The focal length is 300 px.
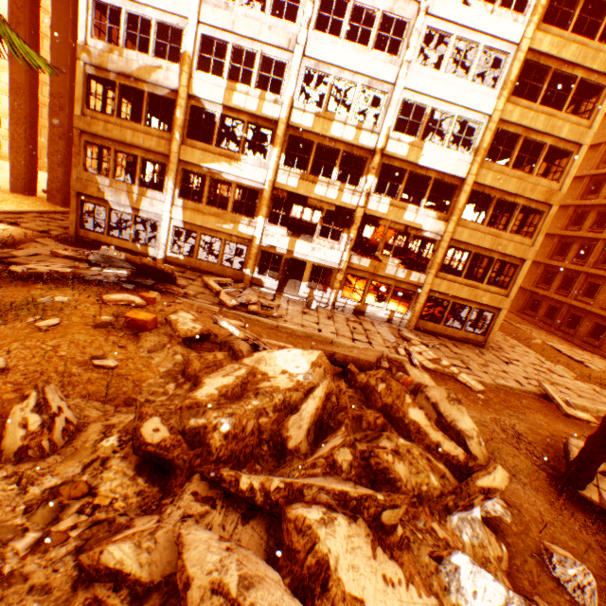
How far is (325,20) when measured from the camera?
16750 mm

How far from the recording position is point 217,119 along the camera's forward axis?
15.2 meters

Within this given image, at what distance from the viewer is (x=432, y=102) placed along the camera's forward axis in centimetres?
1491

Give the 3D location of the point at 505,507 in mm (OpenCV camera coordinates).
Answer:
(4131, 4189, 6191)

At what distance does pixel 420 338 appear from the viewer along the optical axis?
16.7 metres

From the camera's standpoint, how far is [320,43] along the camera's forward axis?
14.1 metres

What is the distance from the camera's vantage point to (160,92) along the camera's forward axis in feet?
48.8

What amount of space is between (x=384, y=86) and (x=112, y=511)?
1819cm

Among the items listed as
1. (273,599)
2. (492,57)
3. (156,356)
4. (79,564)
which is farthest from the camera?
(492,57)

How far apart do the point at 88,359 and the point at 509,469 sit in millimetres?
10207

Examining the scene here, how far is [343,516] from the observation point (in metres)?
3.05

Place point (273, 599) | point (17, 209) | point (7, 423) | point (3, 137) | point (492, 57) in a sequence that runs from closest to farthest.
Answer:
point (273, 599)
point (7, 423)
point (492, 57)
point (17, 209)
point (3, 137)

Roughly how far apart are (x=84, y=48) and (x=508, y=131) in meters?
20.9

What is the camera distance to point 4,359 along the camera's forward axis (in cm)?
531

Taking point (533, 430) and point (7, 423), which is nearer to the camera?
point (7, 423)

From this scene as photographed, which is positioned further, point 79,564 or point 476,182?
point 476,182

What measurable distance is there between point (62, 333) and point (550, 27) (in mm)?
22689

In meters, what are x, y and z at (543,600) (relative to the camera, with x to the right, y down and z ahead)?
(3.73, 4.61, 4.69)

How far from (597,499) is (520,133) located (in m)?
15.9

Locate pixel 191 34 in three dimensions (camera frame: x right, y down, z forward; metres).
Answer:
(-5.15, -12.42, 14.02)

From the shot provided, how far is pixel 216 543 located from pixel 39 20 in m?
34.3

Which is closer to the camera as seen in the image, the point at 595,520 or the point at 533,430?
the point at 595,520

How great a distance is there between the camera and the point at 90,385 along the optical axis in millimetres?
5367
